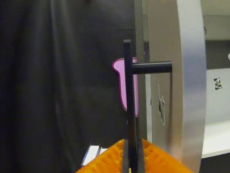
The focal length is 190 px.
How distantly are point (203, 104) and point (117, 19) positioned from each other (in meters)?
0.66

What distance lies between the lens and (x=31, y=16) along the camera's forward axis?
63.4cm

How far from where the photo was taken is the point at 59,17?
688mm

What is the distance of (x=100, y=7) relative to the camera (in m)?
0.68

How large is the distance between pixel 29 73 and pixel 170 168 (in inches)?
26.32

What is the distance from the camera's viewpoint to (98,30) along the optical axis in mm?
694

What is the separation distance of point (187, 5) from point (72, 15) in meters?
0.69

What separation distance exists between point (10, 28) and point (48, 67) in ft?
0.79

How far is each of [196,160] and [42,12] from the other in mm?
789

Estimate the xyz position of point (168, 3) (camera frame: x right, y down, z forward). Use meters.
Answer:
(0.040, -0.071, 0.119)

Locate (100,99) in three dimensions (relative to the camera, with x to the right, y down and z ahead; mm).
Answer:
(-58, 62, 733)

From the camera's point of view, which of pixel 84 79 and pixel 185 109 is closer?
pixel 185 109

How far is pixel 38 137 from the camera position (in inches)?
26.58

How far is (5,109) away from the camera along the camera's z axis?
54.9cm

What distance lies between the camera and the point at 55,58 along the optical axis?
711 mm

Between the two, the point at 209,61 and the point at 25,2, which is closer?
the point at 209,61

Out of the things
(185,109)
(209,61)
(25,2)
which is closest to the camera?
(185,109)

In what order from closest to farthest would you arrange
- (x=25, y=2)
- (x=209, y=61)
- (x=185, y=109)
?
(x=185, y=109) < (x=209, y=61) < (x=25, y=2)

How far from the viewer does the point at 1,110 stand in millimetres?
533

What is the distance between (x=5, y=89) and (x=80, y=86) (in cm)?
29.5

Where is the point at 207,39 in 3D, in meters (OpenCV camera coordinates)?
(0.246, -0.138, 0.422)

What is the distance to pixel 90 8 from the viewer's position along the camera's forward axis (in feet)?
2.23
